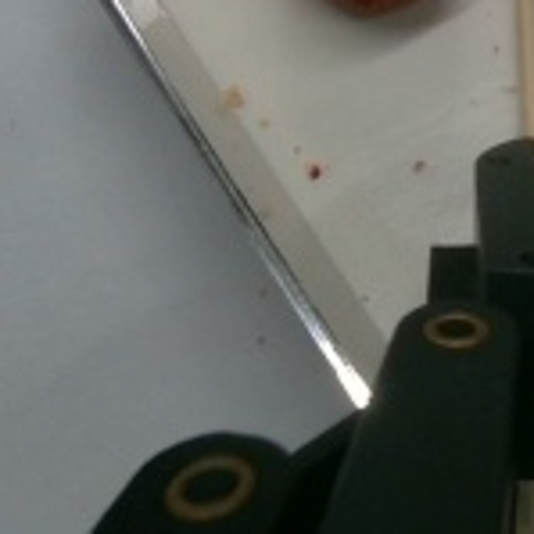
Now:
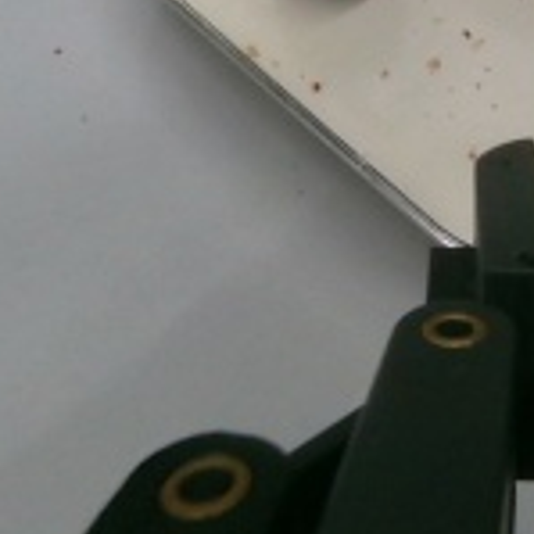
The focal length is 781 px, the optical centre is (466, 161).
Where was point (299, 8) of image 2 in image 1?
[314, 38]
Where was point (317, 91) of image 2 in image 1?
[314, 179]
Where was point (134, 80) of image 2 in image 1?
[62, 113]
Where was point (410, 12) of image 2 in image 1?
[472, 70]
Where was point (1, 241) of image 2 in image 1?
out of view
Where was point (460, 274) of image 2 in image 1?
on the gripper
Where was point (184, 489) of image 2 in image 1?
on the gripper
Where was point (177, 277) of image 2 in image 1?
[49, 457]
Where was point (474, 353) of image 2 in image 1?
on the gripper
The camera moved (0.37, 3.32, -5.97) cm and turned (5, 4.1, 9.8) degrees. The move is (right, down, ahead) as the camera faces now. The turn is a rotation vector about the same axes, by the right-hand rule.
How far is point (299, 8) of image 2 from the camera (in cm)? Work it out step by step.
In image 1: (314, 38)
Lens distortion: small
Corrected for the turn = (314, 38) rotated by (-5, -4.1, -9.8) degrees = (244, 138)
Parallax in y = 138 - 8 = 130 px
Pixels from centre = 138 - 161 = -23 px
Depth = (focal length × move down - pixels from centre × move ahead) / parallax = (781 × 3.32 - (-23) × (-5.97)) / 130 = (2592.92 - 137.31) / 130 = 2455.61 / 130 = 18.9 cm
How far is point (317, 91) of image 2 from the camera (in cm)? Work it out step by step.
In image 1: (314, 179)
Lens distortion: small
Corrected for the turn = (314, 179) rotated by (-5, -4.1, -9.8) degrees = (265, 279)
Parallax in y = 279 - 91 = 188 px
Pixels from centre = 279 - 161 = 118 px
Depth = (focal length × move down - pixels from centre × move ahead) / parallax = (781 × 3.32 - 118 × (-5.97)) / 188 = (2592.92 - (-704.46)) / 188 = 3297.38 / 188 = 17.5 cm
